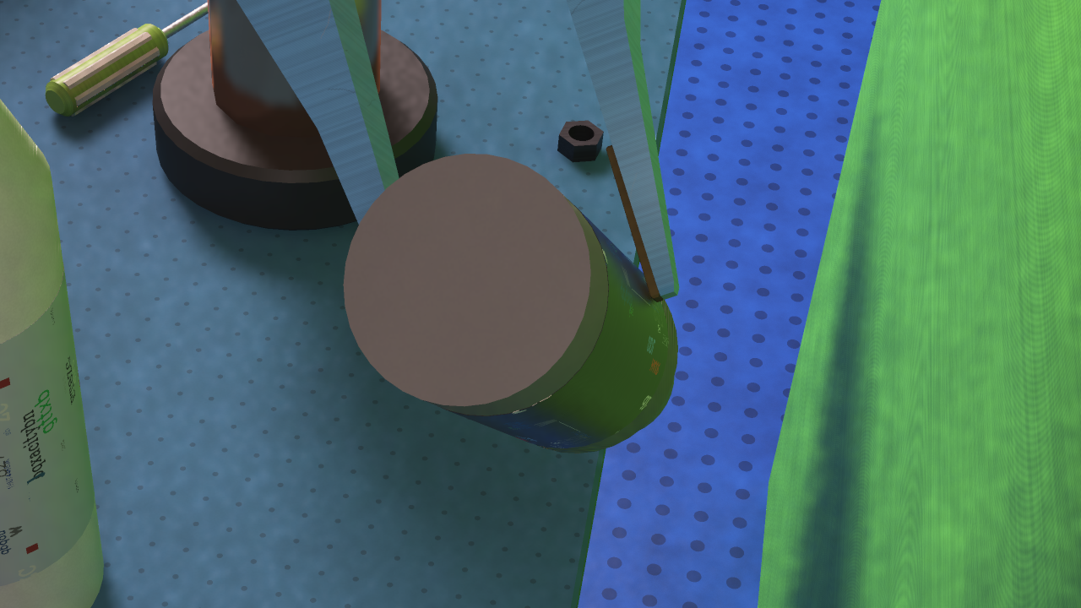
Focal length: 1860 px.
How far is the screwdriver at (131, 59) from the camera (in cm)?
90.8
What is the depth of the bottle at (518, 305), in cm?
33.7
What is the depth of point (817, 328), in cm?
138.8
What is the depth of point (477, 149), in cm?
90.0
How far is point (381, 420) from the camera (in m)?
0.764
